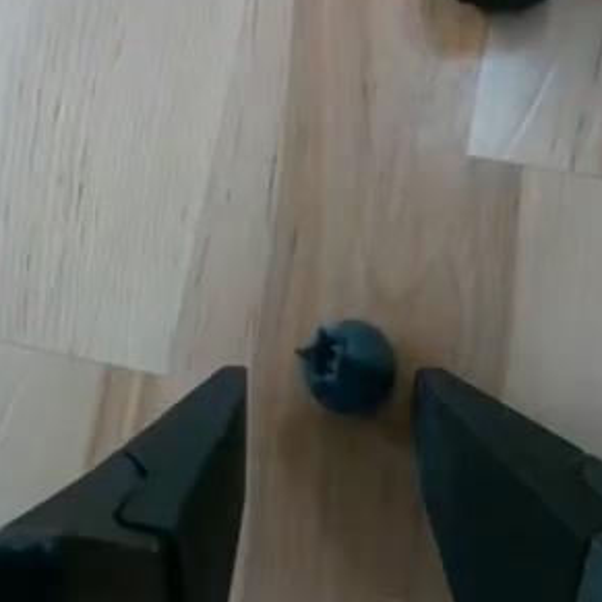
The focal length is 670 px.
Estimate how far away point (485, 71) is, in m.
0.118
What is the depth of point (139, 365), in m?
0.120
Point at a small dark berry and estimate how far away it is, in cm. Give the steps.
Pixel: (344, 363)
Endpoints: (336, 322), (364, 415)
Size in pixels = √((364 - 336)² + (415 - 322)²) = 97 px
True size ≈ 1.6 cm
Depth = focal length × true size / size in pixels = 670 × 1.6 / 97 = 11.1 cm
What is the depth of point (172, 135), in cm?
12.3
